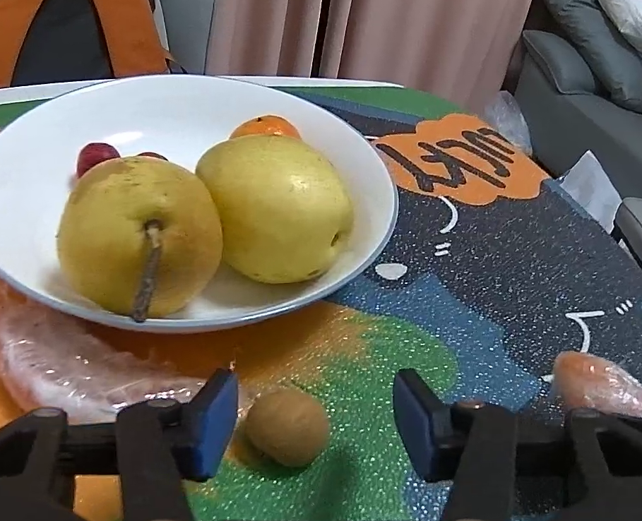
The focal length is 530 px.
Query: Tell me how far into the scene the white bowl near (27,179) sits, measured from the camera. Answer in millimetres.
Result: From the lens, the white bowl near (27,179) is about 237 millimetres away.
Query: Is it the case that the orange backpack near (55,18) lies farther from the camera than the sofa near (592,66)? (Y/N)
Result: N.
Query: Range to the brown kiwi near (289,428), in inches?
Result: Seen from the camera, the brown kiwi near (289,428) lies at a depth of 6.6 inches.
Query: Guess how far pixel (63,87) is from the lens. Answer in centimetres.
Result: Along the camera's viewing axis, pixel (63,87) is 37.6 centimetres out.
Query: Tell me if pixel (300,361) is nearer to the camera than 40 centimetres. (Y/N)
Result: Y.
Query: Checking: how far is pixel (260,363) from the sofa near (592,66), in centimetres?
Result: As the crow flies, pixel (260,363) to the sofa near (592,66) is 197.6 centimetres.
